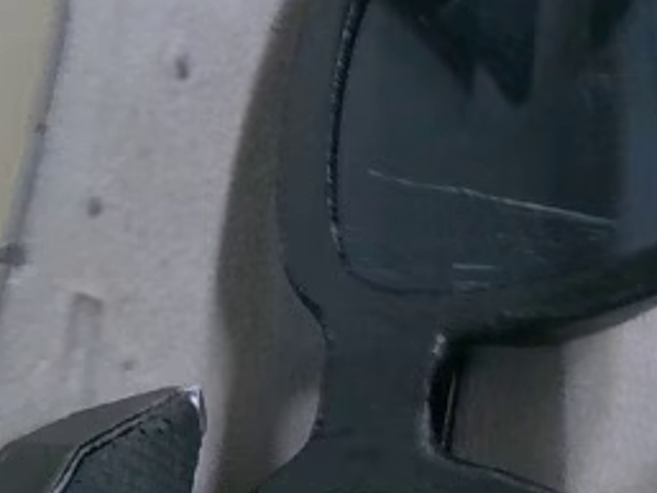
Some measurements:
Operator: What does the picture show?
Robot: A close-up of a dark, glossy object that looks like sunglasses, against a pale grey surface with a few dark spots, with a dark gripper tip at the lower left.
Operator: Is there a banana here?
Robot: No, there isn't.
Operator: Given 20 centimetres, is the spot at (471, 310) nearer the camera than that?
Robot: yes
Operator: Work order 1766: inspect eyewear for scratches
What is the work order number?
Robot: 1766
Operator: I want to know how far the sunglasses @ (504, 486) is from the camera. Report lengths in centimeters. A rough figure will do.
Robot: 9 centimetres
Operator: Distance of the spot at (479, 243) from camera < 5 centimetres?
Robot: no
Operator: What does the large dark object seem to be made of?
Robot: Smooth plastic
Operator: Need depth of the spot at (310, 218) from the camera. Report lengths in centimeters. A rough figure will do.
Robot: 11 centimetres
